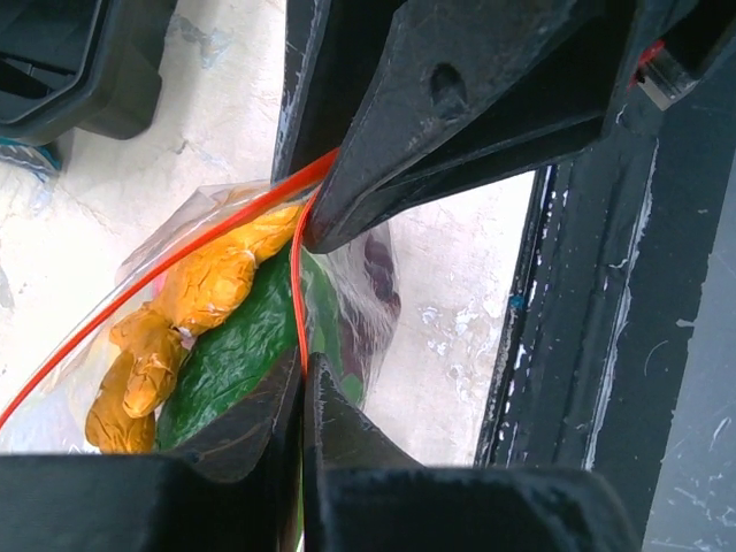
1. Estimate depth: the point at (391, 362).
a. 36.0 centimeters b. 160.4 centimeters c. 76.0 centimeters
a. 36.0 centimeters
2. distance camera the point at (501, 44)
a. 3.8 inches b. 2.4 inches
b. 2.4 inches
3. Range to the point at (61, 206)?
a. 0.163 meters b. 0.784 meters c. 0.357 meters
c. 0.357 meters
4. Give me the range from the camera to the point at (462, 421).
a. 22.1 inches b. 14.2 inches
b. 14.2 inches
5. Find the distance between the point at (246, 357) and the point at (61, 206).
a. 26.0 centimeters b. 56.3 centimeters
a. 26.0 centimeters
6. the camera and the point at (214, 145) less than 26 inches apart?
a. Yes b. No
a. Yes
